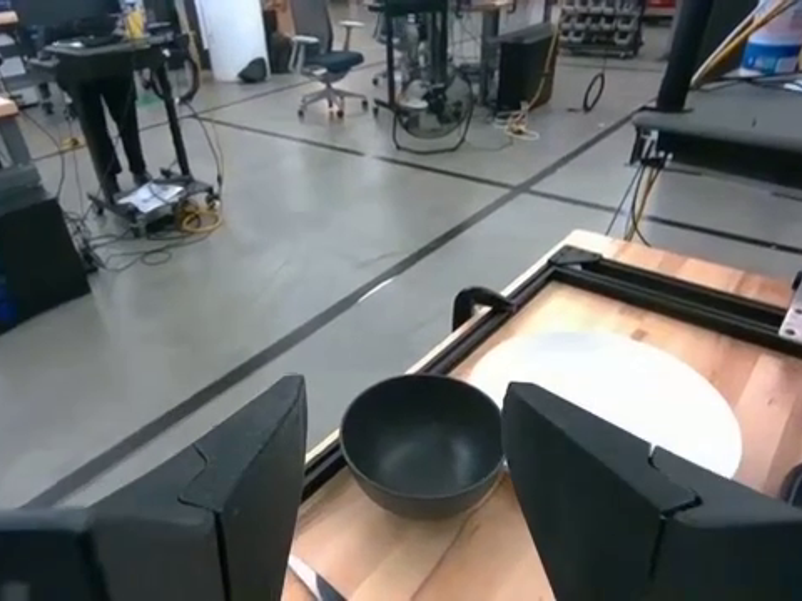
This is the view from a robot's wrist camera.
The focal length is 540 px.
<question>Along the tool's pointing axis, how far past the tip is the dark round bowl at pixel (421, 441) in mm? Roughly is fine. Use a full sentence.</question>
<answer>The dark round bowl at pixel (421, 441) lies ahead of the gripper tips, along the gripper axis, by 362 mm.</answer>
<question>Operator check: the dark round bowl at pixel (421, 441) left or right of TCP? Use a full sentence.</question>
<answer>From the hand's current position, the dark round bowl at pixel (421, 441) is to the right.</answer>
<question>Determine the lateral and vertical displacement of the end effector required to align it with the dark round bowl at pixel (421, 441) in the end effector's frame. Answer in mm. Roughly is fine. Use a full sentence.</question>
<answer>Aligning the claw with the dark round bowl at pixel (421, 441) in gripper coordinates takes 54 mm right and 254 mm down.</answer>
